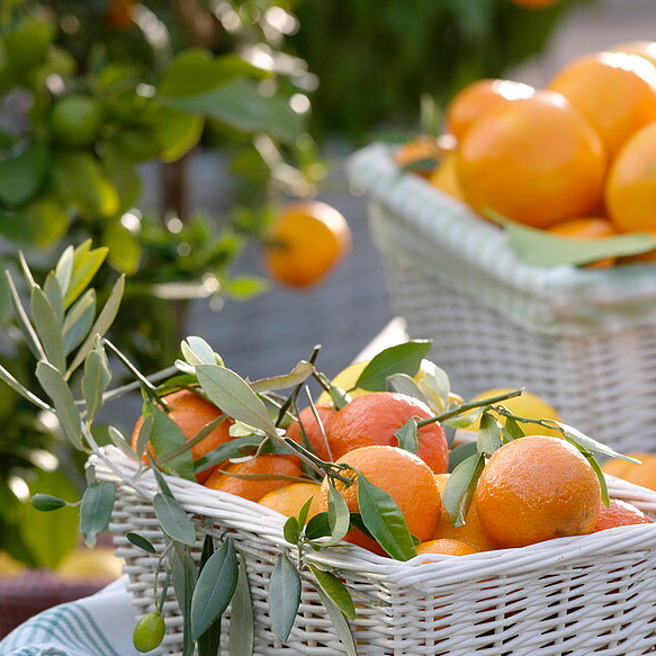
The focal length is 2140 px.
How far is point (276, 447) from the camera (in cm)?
114.5
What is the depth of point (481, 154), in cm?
151.9
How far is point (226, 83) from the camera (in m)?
1.517
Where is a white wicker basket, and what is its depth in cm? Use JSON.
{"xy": [434, 648], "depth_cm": 108.0}
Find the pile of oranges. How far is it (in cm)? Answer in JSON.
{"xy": [649, 158], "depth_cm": 147.1}
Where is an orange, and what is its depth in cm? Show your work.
Location: (532, 161)
Edges: (458, 158), (604, 164)
Size in pixels = √((604 − 458)² + (164 − 158)²) = 146 px
Real size ≈ 10.3 cm
Distance = focal length × real size ÷ size in pixels = 2140 × 10.3 ÷ 146 = 151.0 cm
